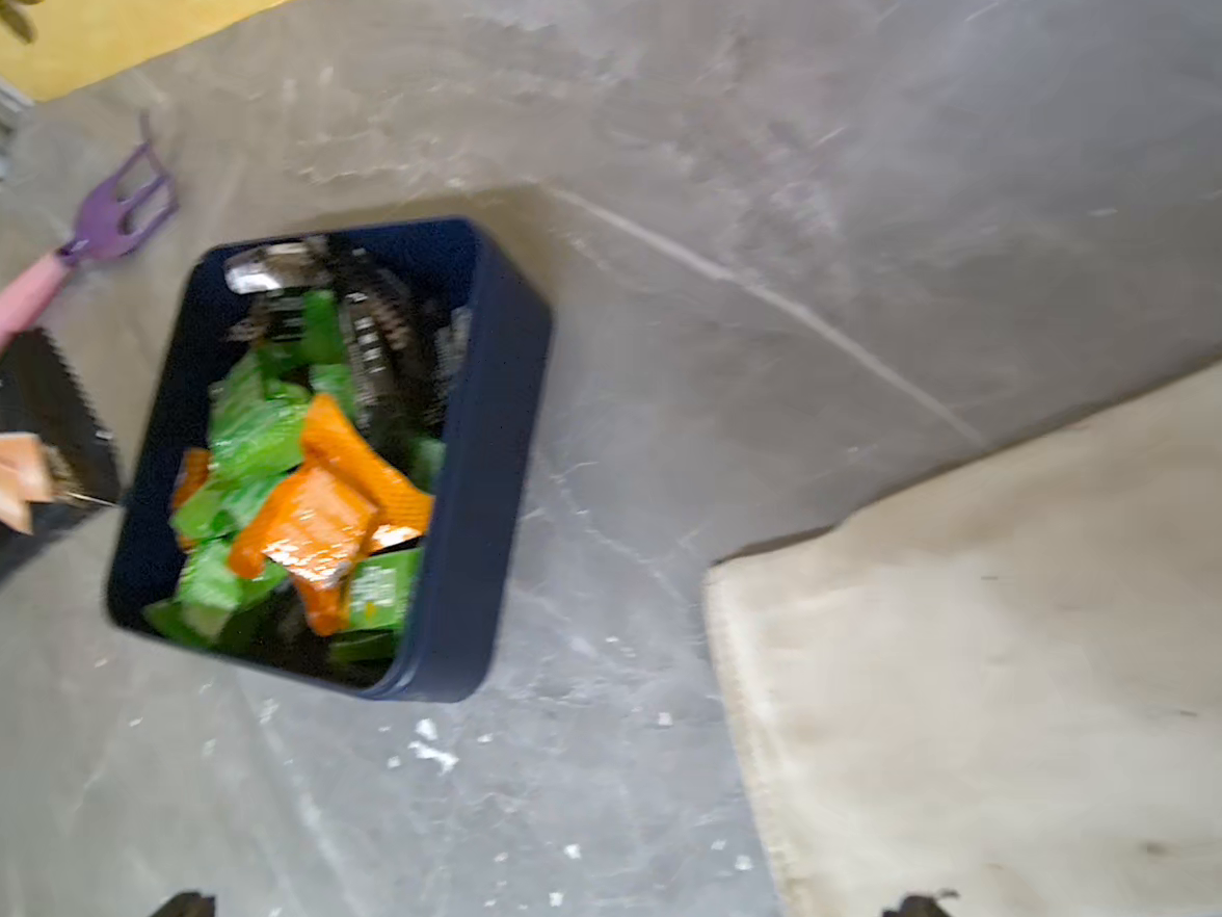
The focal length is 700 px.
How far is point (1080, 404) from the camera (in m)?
0.233
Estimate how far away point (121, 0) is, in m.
0.523
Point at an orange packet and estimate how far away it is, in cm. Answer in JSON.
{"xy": [311, 526], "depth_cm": 30.1}
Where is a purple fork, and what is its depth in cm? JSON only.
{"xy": [110, 232], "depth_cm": 49.8}
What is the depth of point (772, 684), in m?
0.246
